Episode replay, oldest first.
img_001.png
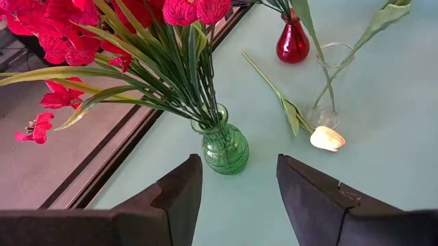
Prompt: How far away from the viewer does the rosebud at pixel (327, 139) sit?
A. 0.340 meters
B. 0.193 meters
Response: A. 0.340 meters

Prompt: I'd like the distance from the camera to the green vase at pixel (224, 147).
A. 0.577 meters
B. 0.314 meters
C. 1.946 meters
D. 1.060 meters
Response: B. 0.314 meters

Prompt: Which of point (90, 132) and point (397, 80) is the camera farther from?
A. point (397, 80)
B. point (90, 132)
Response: B. point (90, 132)

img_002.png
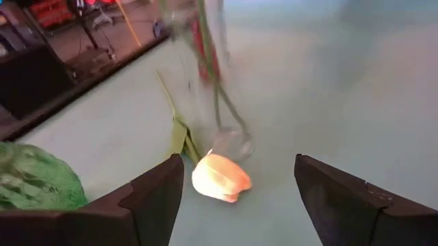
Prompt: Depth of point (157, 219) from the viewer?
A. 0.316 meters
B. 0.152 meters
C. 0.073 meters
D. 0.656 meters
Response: C. 0.073 meters

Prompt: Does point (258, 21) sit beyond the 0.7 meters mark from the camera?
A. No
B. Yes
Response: A. No

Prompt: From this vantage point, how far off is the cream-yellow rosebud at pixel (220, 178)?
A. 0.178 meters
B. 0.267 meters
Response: A. 0.178 meters

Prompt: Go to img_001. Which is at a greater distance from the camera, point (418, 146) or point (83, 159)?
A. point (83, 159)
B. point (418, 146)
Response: A. point (83, 159)

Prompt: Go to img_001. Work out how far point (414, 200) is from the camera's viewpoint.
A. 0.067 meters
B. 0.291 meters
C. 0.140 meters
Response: B. 0.291 meters

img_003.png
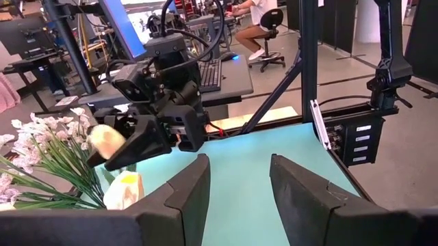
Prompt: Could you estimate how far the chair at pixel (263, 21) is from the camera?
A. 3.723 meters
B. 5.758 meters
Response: A. 3.723 meters

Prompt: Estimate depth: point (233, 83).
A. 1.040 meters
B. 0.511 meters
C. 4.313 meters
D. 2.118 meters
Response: A. 1.040 meters

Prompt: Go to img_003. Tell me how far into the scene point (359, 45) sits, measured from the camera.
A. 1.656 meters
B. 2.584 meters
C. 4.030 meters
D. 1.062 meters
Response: C. 4.030 meters

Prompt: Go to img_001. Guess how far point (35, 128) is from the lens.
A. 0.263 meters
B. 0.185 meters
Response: B. 0.185 meters

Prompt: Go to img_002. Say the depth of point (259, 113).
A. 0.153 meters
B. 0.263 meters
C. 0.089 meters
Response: B. 0.263 meters

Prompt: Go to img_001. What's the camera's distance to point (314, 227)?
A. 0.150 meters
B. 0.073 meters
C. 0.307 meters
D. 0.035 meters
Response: B. 0.073 meters

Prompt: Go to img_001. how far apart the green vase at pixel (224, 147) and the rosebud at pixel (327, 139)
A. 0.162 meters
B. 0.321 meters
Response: A. 0.162 meters

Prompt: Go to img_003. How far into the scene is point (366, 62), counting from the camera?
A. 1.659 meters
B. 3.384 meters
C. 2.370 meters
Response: B. 3.384 meters

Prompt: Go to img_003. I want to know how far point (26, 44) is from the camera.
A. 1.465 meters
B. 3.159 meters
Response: B. 3.159 meters

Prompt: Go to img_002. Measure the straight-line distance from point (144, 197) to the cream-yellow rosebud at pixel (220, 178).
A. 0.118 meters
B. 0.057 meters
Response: A. 0.118 meters

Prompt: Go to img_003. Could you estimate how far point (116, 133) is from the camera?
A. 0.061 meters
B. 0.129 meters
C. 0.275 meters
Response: C. 0.275 meters

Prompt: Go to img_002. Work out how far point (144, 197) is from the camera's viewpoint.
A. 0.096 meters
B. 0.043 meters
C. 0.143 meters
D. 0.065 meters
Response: D. 0.065 meters

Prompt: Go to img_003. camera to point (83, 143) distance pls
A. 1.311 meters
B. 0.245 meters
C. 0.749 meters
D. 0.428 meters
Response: D. 0.428 meters

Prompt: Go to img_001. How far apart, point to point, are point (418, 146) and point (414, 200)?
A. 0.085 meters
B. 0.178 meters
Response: A. 0.085 meters

